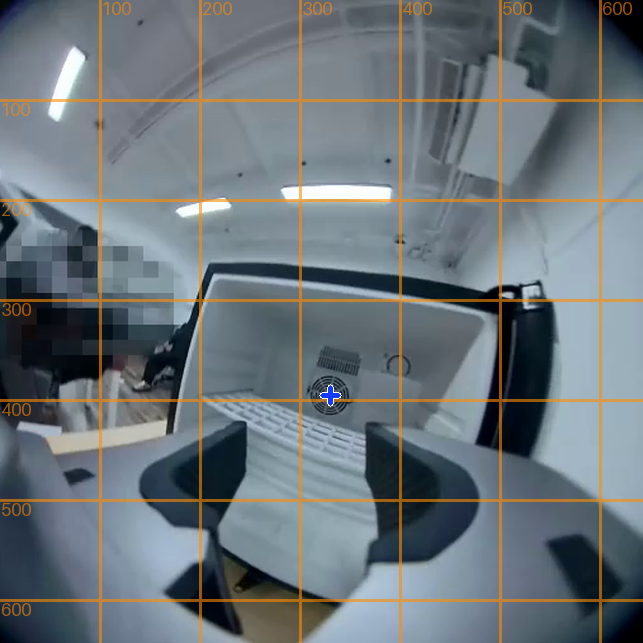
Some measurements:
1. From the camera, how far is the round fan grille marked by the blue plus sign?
It's 37.4 cm away.
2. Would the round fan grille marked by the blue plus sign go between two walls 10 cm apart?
yes
